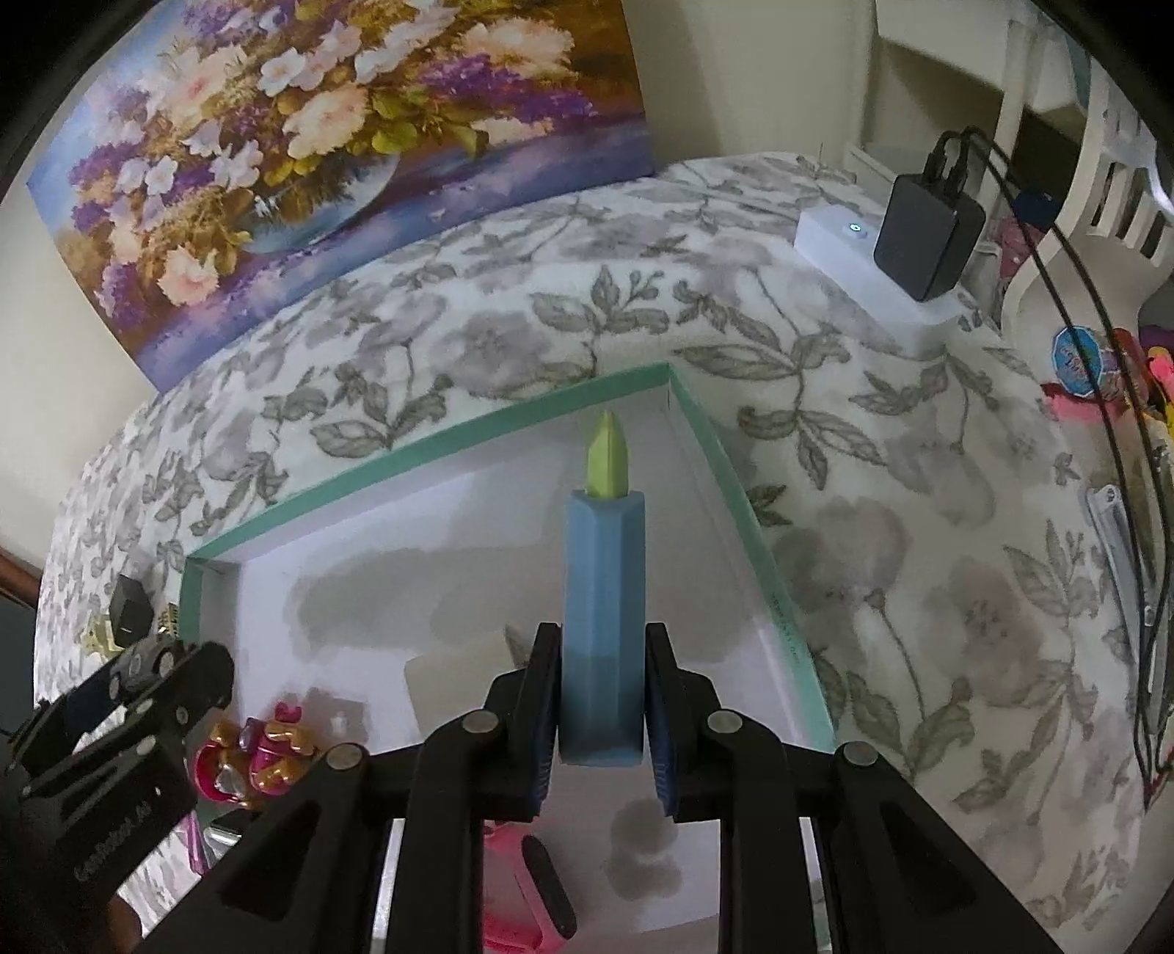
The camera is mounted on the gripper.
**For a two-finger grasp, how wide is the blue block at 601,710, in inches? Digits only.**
0.7

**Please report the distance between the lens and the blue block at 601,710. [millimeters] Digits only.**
90

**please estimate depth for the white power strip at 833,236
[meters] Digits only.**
0.209

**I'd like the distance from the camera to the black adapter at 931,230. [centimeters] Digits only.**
14.2

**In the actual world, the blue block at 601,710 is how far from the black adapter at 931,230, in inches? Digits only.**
10.0

